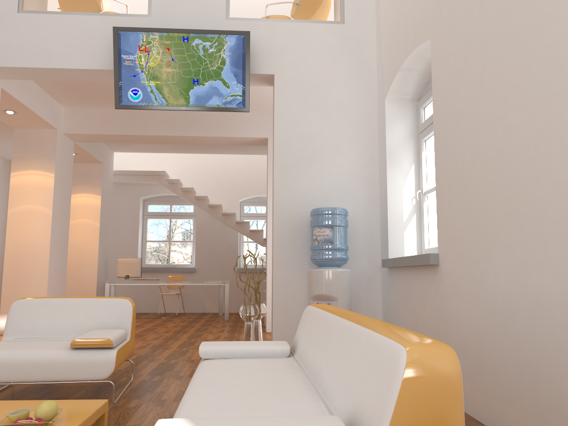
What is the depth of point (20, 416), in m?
2.210
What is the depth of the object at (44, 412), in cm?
228.5
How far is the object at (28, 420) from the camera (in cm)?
219.0
